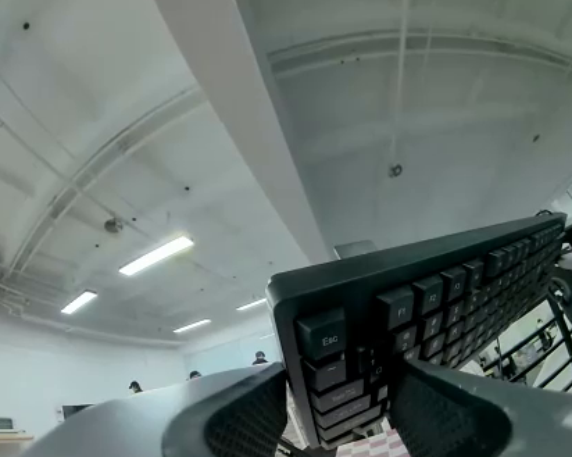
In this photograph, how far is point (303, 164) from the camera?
2874mm

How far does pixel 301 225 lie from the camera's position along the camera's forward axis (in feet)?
5.506

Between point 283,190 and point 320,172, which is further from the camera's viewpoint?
point 320,172

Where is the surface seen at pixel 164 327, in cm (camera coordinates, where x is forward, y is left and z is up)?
(578.7, 376.3, -278.1)

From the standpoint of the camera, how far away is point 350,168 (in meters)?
2.963

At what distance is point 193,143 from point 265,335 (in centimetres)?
520.5

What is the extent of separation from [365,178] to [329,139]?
2.972ft

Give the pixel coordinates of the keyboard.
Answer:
(454, 303)

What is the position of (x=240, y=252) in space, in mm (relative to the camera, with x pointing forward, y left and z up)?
(4506, 951, -484)

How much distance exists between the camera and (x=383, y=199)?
341.1 cm

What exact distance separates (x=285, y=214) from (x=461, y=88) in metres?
3.007

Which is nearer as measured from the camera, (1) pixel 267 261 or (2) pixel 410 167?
(2) pixel 410 167

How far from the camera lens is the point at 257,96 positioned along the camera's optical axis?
2.653ft

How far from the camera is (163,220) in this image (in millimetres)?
3316

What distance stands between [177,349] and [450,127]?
29.548 ft

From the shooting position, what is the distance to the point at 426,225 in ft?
13.021

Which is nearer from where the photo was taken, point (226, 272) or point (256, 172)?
point (256, 172)

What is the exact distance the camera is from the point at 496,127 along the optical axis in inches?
91.57
